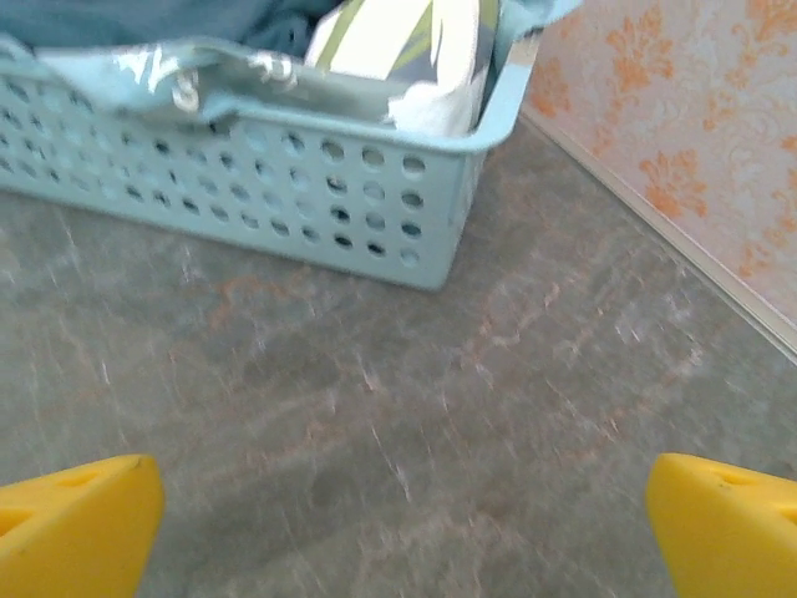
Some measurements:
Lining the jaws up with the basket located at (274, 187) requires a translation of 5.2 centimetres left and 2.6 centimetres up.
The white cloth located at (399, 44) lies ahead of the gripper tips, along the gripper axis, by 13.1 centimetres.
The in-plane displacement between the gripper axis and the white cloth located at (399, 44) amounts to 0.2 centimetres left and 7.7 centimetres up.
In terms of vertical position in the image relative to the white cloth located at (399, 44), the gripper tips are further down.
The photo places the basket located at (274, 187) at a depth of 19.4 centimetres.
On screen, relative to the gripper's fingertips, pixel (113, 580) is lower.
